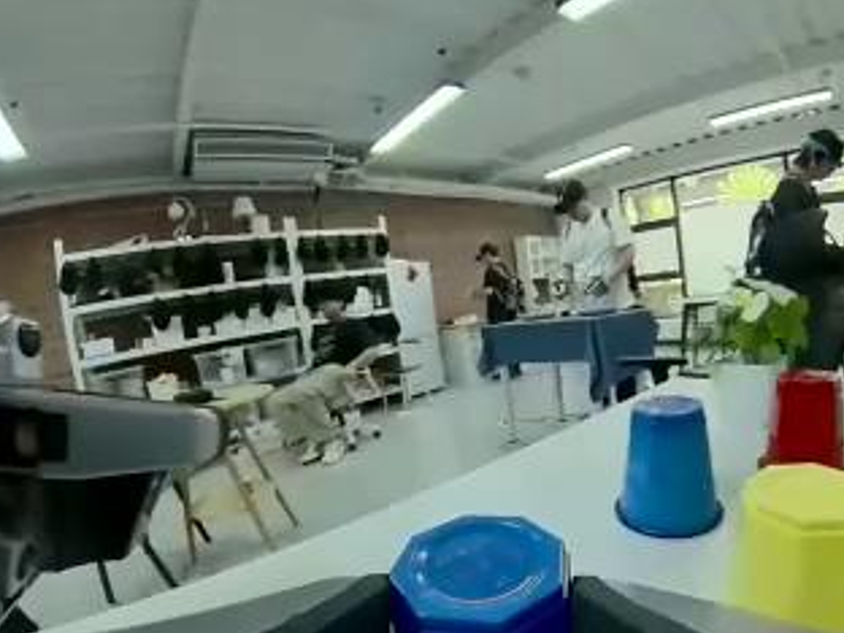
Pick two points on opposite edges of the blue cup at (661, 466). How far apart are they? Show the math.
True size ≈ 5.2 cm
Edge pixels: (626, 466), (710, 466)
Size in the image = 710 − 626 = 84 px
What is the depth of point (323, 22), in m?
2.013
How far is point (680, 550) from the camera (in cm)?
21.9
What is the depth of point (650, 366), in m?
1.306
